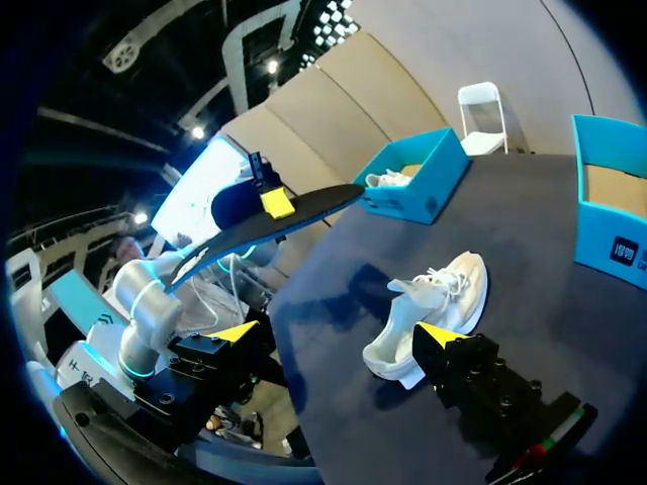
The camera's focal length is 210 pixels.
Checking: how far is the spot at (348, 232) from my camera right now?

90.5 centimetres.

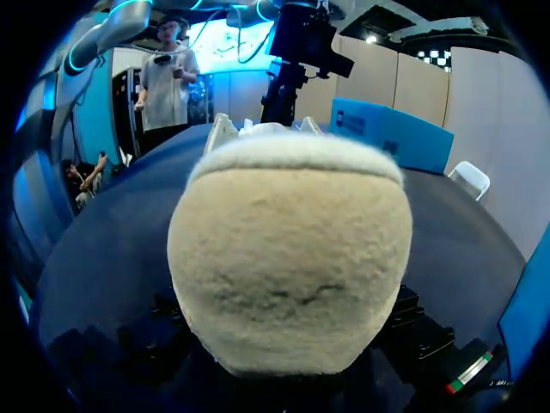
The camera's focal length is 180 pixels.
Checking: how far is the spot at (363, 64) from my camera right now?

158.4 centimetres.

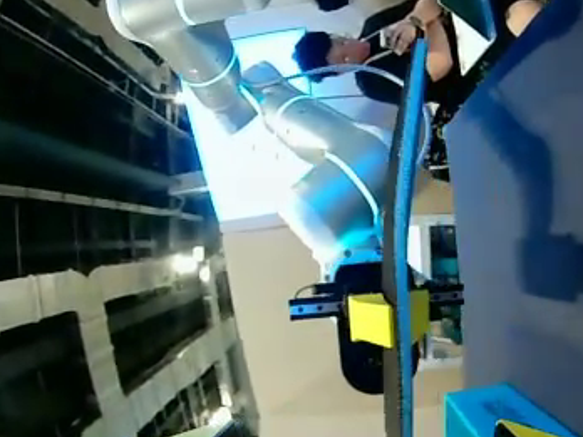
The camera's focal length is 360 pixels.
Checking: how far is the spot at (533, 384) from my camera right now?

45.2 centimetres.

